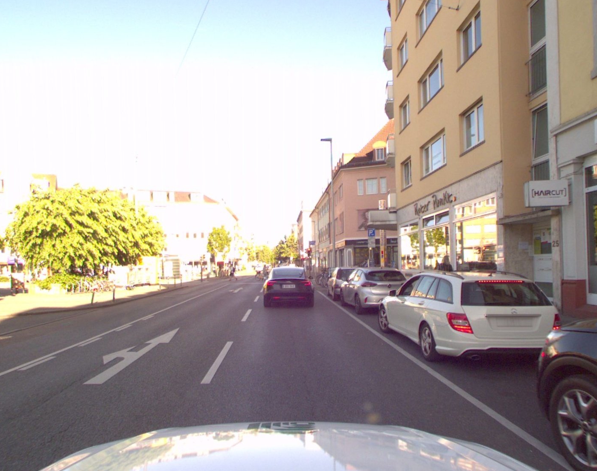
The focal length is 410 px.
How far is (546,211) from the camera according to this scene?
35.1 feet

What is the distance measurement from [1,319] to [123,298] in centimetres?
755

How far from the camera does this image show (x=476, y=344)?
575 centimetres

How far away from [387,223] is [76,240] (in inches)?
717

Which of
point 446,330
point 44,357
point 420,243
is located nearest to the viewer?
point 446,330

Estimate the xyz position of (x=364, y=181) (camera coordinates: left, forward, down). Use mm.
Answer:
(-6536, 42683, -5215)

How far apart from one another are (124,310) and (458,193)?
13433 mm

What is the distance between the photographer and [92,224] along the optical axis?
25333 millimetres

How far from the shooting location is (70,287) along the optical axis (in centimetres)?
2405

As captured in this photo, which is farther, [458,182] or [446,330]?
[458,182]

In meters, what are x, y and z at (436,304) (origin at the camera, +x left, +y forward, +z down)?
(-2.12, 6.49, 1.07)

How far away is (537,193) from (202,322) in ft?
28.8

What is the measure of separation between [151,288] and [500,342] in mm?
27307

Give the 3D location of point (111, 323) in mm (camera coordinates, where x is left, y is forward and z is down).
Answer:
(5470, 11604, 2537)

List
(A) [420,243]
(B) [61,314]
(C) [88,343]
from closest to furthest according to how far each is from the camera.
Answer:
(C) [88,343] < (B) [61,314] < (A) [420,243]

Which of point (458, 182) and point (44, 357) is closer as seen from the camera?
point (44, 357)

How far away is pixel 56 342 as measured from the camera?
28.1 ft

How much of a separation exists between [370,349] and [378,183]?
36.2 meters

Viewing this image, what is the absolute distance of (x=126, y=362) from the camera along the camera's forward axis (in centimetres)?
632

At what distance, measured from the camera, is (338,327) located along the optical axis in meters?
9.87

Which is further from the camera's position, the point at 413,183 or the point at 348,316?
the point at 413,183

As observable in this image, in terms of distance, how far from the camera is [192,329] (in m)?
9.60

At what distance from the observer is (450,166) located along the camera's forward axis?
1683cm
